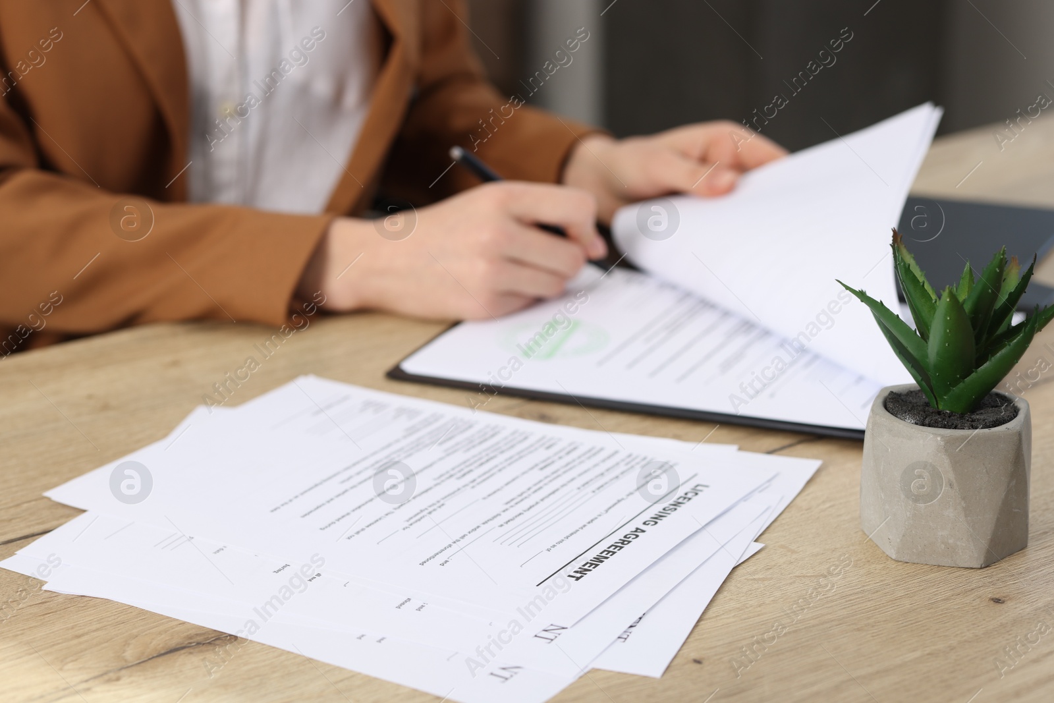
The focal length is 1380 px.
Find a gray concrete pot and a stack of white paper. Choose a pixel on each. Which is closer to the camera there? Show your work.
Gray concrete pot: at (944, 488), depth ≈ 57.2 cm
Stack of white paper: at (798, 239), depth ≈ 81.3 cm
Compare the depths: 57.2 < 81.3
Closer to the camera: gray concrete pot
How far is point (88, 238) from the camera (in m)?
0.871
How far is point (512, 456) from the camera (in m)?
0.677
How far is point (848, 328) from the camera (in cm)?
74.0
